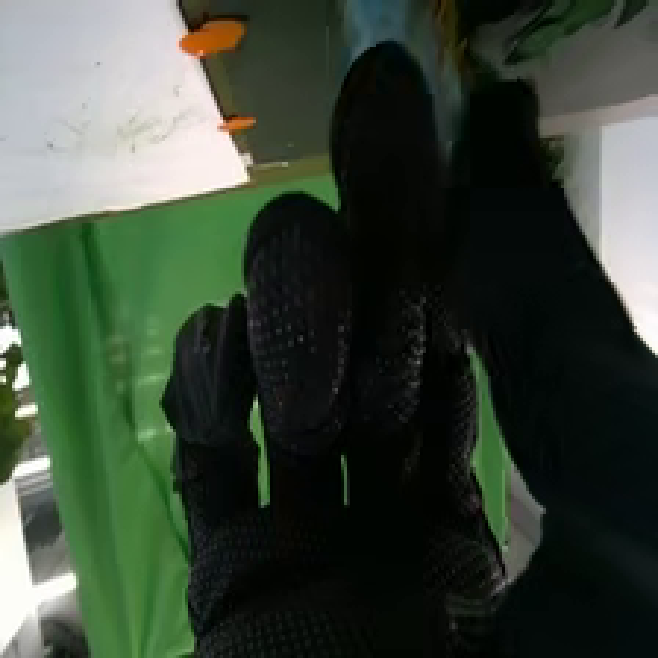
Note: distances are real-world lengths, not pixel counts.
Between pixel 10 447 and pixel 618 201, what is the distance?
13.096 feet

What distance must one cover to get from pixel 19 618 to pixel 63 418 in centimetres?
271.3

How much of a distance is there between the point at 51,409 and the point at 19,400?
1.85 meters

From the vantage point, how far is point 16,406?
2.40m

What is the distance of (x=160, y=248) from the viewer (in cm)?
120.5

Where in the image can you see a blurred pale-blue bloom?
(386, 22)

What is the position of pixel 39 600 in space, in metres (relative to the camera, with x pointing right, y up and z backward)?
(-2.736, -1.444, -3.084)

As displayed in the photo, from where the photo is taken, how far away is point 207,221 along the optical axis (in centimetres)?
123.9

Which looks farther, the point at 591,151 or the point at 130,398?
the point at 591,151

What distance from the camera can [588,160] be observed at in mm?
1940

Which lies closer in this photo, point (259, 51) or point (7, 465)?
point (259, 51)

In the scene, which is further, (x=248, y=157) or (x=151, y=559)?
(x=151, y=559)

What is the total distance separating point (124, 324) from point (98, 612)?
2.087ft

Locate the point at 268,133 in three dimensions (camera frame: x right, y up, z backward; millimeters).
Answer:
(-42, 72, -220)

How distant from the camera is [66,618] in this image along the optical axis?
316.2cm

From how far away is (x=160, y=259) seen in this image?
3.968ft

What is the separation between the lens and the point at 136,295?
1200 mm

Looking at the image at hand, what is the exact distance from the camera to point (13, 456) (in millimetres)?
2353
